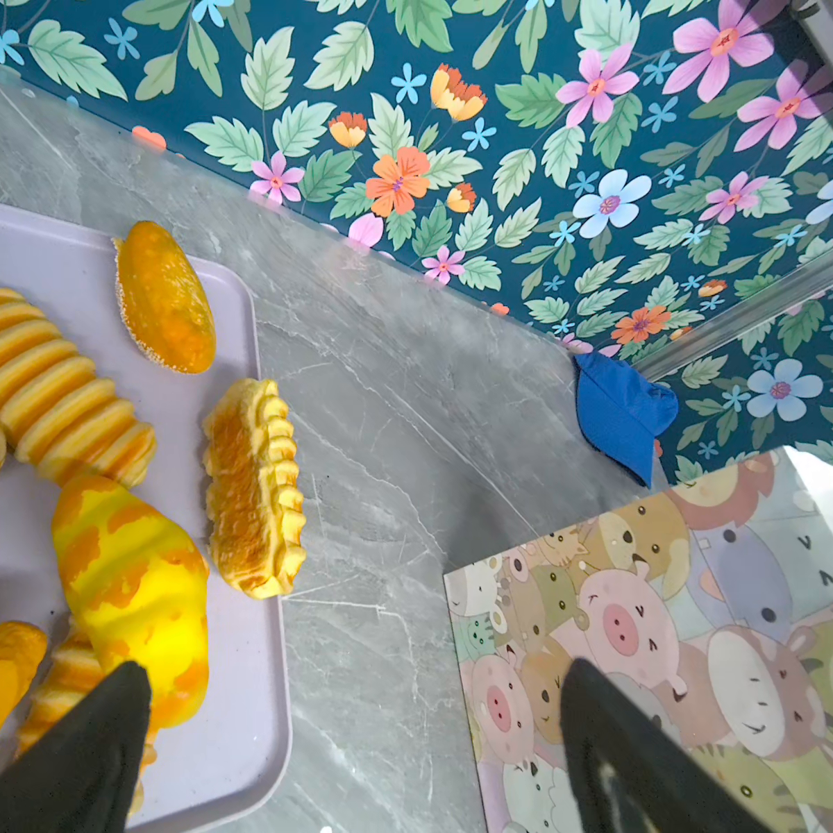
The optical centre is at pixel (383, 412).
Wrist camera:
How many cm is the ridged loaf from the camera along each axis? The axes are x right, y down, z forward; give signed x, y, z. (-18.4, -2.1, 27.2)
